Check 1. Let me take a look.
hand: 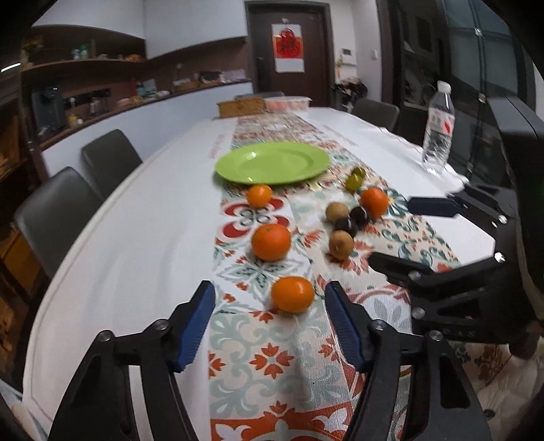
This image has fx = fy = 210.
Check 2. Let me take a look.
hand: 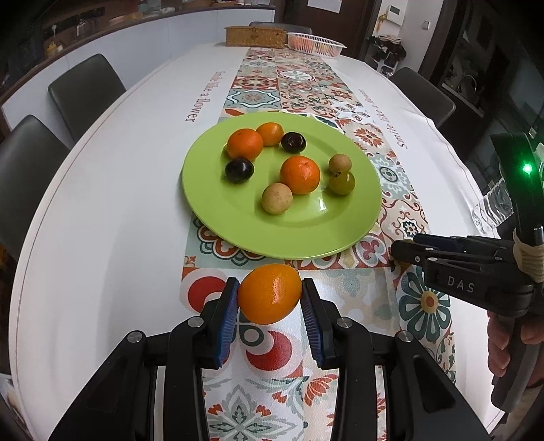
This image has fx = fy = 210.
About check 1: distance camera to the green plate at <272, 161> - 40.9 cm
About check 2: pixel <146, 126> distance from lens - 27.2 cm
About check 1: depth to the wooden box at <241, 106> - 99.9 cm
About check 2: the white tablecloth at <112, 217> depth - 18.5 cm
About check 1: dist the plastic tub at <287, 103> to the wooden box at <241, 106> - 24.9 cm
